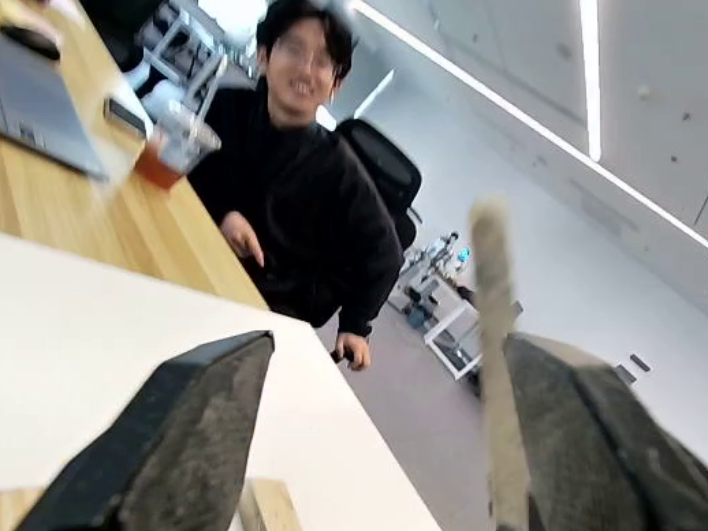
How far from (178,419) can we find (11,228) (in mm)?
438

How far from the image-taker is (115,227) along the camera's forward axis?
52.2cm

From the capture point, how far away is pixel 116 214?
545mm

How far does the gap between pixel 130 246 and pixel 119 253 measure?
0.029 meters

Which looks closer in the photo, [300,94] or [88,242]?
[88,242]

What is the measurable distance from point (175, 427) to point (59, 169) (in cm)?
59.4

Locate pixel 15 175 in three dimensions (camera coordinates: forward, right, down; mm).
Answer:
(461, -350, -92)

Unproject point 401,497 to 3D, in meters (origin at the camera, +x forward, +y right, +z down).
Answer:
(0.486, 0.058, 0.288)

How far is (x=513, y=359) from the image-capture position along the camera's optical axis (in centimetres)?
8.9

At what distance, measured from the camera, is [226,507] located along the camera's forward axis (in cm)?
7.4

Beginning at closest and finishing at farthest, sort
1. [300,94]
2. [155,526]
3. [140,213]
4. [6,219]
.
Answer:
[155,526]
[6,219]
[140,213]
[300,94]

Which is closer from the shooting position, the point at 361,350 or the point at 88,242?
the point at 88,242

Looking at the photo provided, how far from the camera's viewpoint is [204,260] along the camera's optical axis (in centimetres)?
62.1

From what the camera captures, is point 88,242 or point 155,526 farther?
point 88,242

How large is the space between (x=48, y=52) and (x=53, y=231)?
0.528 meters

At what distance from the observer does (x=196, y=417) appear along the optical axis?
0.065 m

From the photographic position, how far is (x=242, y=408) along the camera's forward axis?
8.2cm

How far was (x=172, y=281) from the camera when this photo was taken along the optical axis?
0.517 m

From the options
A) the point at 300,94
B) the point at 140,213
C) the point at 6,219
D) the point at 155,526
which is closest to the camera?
the point at 155,526

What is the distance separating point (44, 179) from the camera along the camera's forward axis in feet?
1.623

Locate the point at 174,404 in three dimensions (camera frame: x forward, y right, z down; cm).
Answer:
(6.2, -2.7, 2.1)
